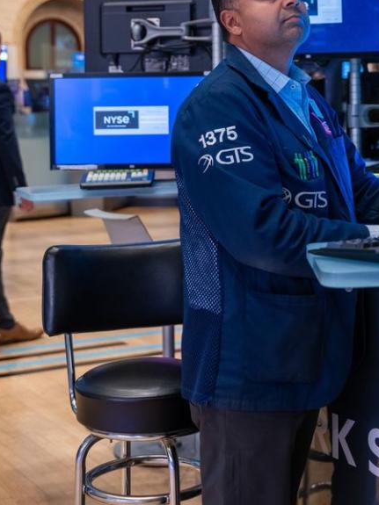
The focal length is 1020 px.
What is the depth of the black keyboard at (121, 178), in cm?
372.9
